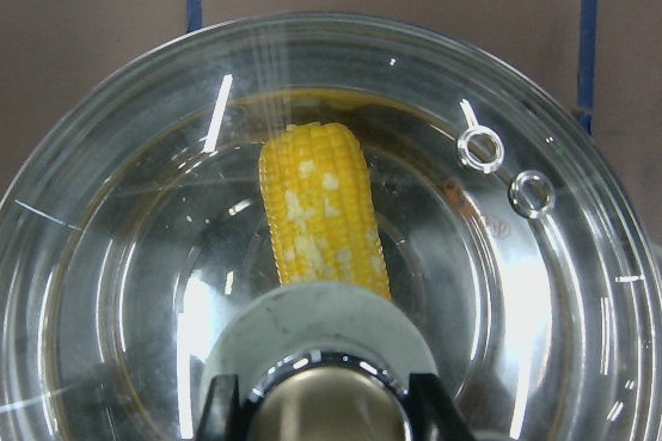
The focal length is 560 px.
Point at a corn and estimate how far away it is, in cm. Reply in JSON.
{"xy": [312, 167], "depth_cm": 23.9}
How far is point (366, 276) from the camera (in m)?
0.242
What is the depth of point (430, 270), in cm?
28.6
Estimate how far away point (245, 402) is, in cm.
14.0
